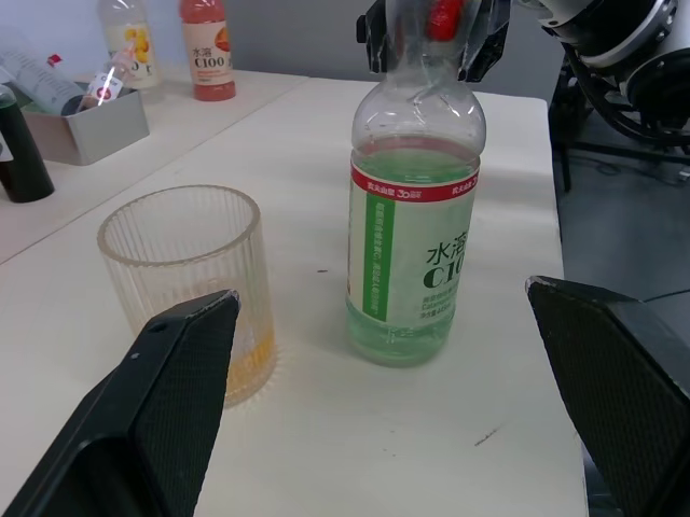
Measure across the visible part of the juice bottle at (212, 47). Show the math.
Actual size ≈ 6.0 cm
Edge pixels: (187, 52), (229, 45)
Size in pixels = √((229 - 187)² + (52 - 45)²) = 43 px
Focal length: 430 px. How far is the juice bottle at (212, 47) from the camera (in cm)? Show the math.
Distance = focal length · actual size / size in pixels = 430 · 6.0 / 43 = 60.0 cm
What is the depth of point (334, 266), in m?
0.308
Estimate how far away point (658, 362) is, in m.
0.061
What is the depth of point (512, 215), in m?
0.371
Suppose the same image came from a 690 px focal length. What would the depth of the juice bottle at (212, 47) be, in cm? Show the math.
Distance = focal length · actual size / size in pixels = 690 · 6.0 / 43 = 96.3 cm
